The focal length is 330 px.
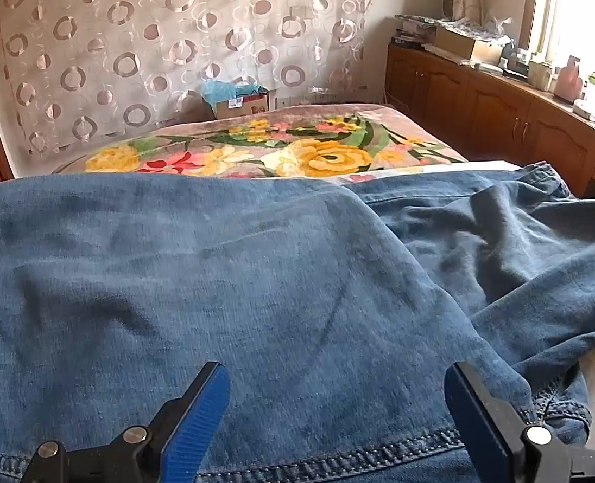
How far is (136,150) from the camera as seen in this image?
1.029 meters

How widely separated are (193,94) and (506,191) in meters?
1.732

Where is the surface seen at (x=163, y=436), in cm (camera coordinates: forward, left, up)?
(6.8, 3.5, -4.7)

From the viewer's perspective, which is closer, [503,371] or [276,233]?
[503,371]

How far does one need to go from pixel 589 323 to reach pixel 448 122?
1.620 m

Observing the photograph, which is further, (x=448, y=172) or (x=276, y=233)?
(x=448, y=172)

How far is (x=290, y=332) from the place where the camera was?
6.11 inches

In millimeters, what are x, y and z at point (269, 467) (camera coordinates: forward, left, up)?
(103, 13, -82)

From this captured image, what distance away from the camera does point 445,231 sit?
249 millimetres

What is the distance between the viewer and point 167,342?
5.22 inches

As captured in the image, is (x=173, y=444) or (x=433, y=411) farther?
(x=433, y=411)

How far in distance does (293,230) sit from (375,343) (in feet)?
0.292

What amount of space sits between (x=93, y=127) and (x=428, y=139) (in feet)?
5.395

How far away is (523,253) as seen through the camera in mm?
209

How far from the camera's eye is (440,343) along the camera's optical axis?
15.1cm

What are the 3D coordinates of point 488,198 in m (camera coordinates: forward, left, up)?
(0.258, -0.165, 0.042)

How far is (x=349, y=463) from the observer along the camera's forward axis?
10.4 centimetres

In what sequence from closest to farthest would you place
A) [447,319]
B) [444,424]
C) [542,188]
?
[444,424] → [447,319] → [542,188]

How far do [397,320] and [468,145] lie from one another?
5.109ft

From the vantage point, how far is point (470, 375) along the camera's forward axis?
0.085m

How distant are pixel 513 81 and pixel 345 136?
2.847 ft

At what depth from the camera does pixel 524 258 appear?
205mm

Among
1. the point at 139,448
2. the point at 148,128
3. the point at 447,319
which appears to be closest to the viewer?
the point at 139,448
